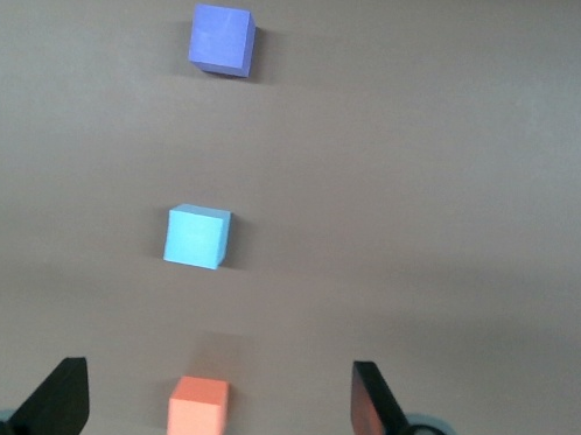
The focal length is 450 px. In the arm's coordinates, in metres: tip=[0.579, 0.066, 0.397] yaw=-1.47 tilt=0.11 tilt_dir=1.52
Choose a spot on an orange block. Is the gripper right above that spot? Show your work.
Orange block: at (198, 414)
Going straight down, the gripper lands at: (277, 223)
Offset right in the image ≈ -0.092 m
Offset up in the image ≈ -0.227 m
Image right, in the arm's axes = (cos(yaw), sin(yaw)) = (cos(-1.47), sin(-1.47)) = (0.101, -0.995)
Image up, in the arm's axes = (-sin(yaw), cos(yaw)) = (0.995, 0.101)
Move = offset right * image right + offset up * image up = -0.092 * (0.101, -0.995) + (-0.227) * (0.995, 0.101) = (-0.235, 0.069) m
Target = tip + move = (0.579, 0.066) + (-0.235, 0.069) = (0.344, 0.135) m
Length of the move = sqrt((-0.235)^2 + 0.069^2) = 0.245 m
Lined up (within 0.02 m)? 0.245 >= 0.02, so no
